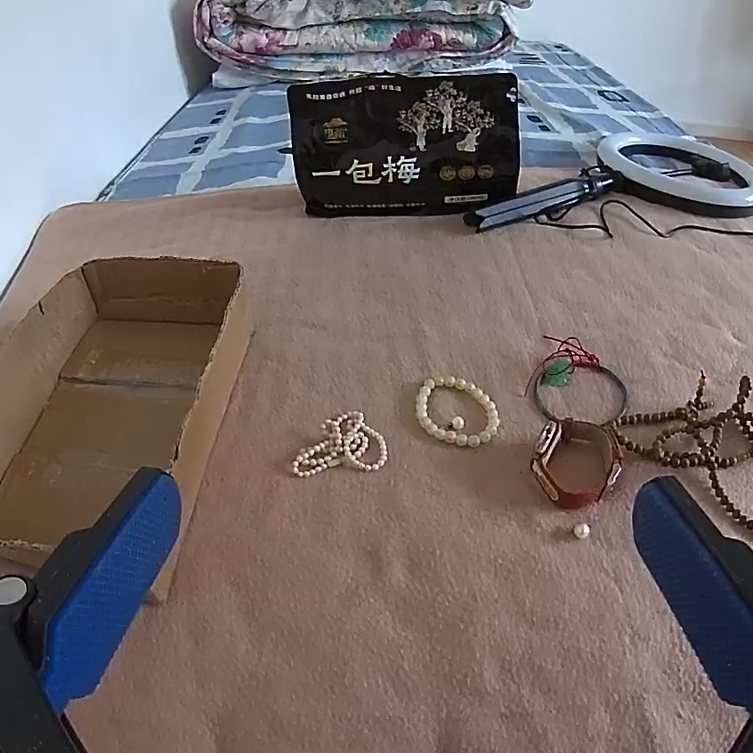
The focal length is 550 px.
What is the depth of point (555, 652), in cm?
23.8
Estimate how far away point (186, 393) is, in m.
0.381
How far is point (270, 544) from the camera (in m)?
0.296
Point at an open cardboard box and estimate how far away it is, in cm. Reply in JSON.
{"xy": [96, 400], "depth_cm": 37.5}
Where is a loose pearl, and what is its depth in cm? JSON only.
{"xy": [582, 531], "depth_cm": 29.2}
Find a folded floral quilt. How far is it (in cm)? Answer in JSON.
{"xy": [358, 7], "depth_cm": 105.6}
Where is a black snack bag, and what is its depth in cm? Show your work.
Pixel: (406, 146)
Endpoints: (291, 148), (519, 141)
Size in pixels = √((519 - 291)² + (148 - 141)²) = 228 px
Physical size ≈ 23.9 cm
Depth = focal length × physical size / size in pixels = 550 × 23.9 / 228 = 57.7 cm
